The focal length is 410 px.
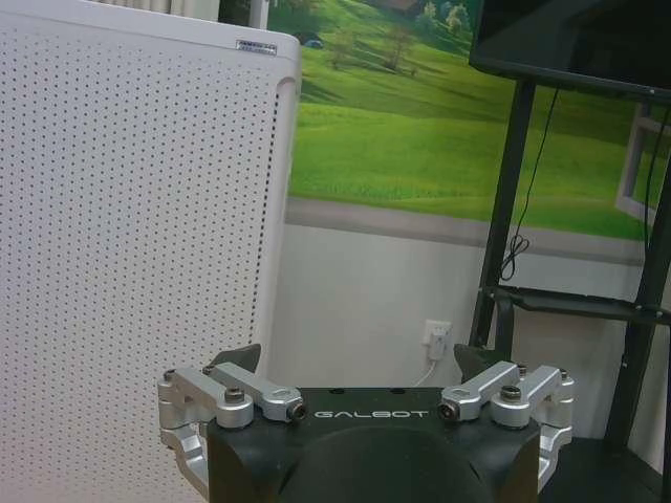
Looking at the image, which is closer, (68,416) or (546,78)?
(68,416)

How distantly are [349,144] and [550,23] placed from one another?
0.588 metres

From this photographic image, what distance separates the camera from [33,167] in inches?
27.89

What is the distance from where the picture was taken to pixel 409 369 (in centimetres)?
136.1

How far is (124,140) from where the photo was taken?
0.712 meters

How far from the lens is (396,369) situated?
1359 millimetres

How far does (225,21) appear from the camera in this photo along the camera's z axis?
1169 millimetres

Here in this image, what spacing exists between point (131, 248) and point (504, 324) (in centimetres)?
90.2

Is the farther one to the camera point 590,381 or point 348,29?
point 590,381

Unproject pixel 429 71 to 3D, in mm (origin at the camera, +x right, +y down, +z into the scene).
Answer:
(274, -555, 1225)

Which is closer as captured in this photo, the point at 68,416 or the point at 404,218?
the point at 68,416

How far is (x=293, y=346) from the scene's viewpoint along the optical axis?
133.0 cm

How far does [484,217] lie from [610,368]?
70.0 centimetres

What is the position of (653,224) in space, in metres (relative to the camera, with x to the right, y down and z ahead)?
(0.964, -0.098, 1.241)

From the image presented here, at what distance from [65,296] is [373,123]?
3.008 feet

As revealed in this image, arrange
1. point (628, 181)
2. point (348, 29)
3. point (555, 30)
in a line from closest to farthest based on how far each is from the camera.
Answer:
point (555, 30) → point (348, 29) → point (628, 181)

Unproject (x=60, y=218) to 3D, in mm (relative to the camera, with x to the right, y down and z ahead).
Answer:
(-495, -68, 724)

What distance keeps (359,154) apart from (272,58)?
0.572 m

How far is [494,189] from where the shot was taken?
1.288 metres

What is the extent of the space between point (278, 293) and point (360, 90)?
66.9 centimetres

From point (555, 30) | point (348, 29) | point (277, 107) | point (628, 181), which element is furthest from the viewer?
point (628, 181)

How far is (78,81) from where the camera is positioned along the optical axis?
0.693 m

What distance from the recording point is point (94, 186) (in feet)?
2.362
